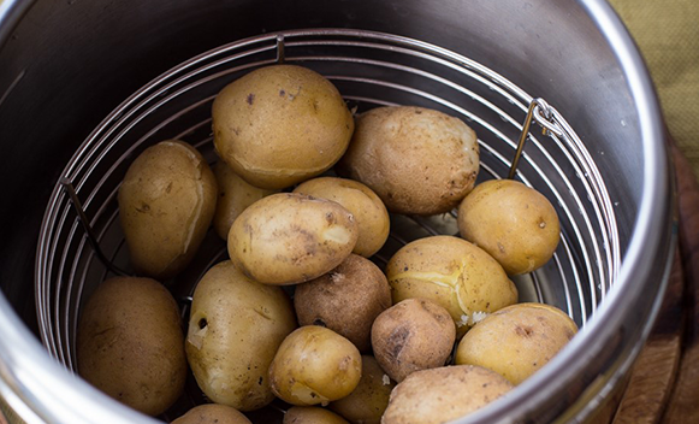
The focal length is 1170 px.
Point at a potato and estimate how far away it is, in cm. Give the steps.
Position in the image: (236, 336)
Endpoints: (232, 264), (235, 407)
Size in the image = √((235 − 232)² + (407 − 264)²) = 143 px
True size ≈ 6.9 cm
Distance = focal length × true size / size in the image = 1170 × 6.9 / 143 = 56.5 cm
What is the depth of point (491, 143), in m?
0.68
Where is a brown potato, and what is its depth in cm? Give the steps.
Position in the image: (413, 158)
Endpoints: (350, 145), (477, 172)
Size in the image = √((477 − 350)² + (172 − 145)²) = 130 px
True size ≈ 6.7 cm
Distance = focal length × true size / size in the image = 1170 × 6.7 / 130 = 60.3 cm
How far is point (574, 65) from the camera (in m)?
0.57
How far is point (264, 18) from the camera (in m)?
0.63
